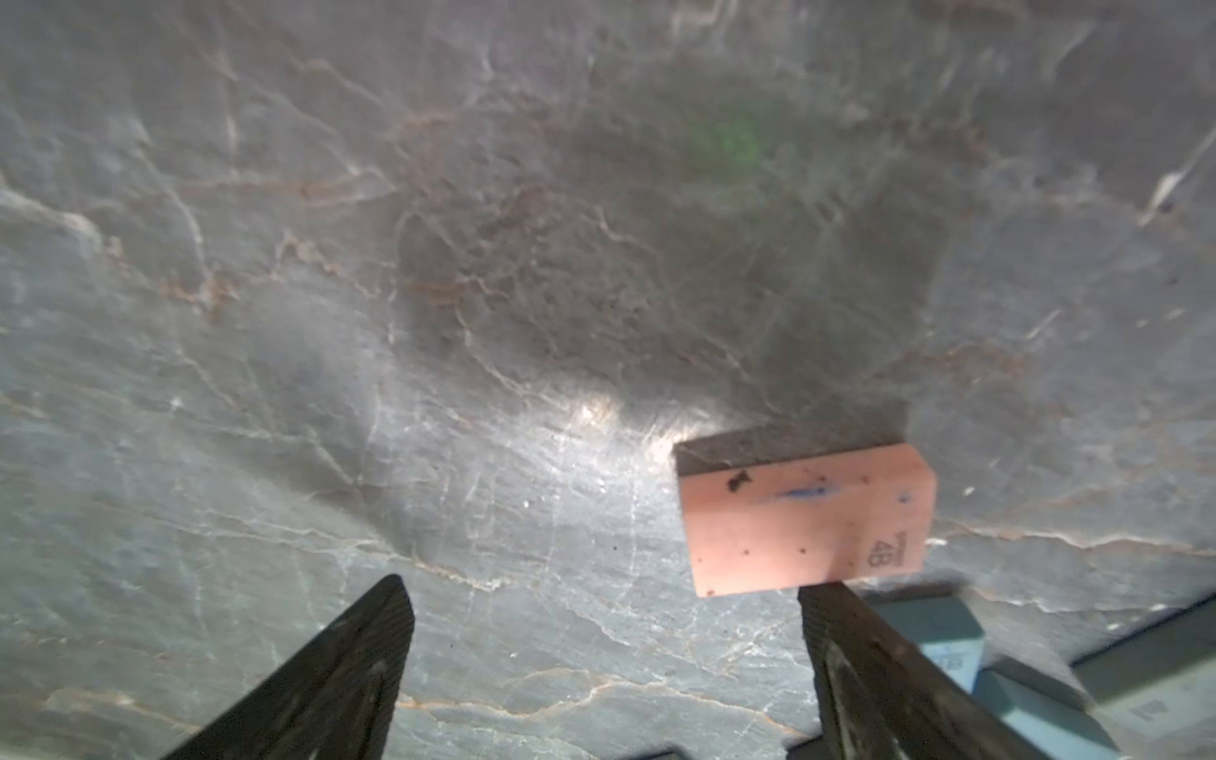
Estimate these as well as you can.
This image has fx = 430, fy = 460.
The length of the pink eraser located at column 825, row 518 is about 1.8 inches.
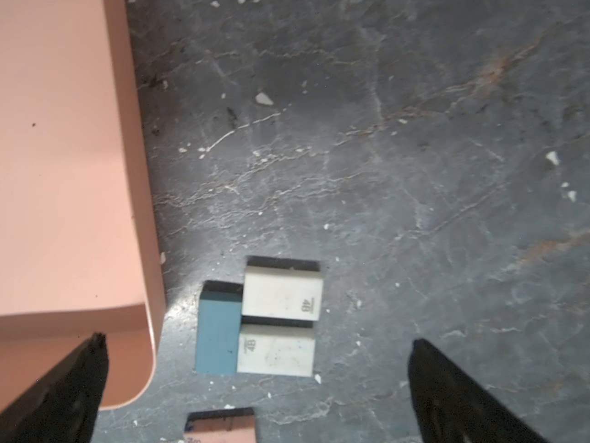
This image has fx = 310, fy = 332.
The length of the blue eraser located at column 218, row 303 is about 1.9 inches.
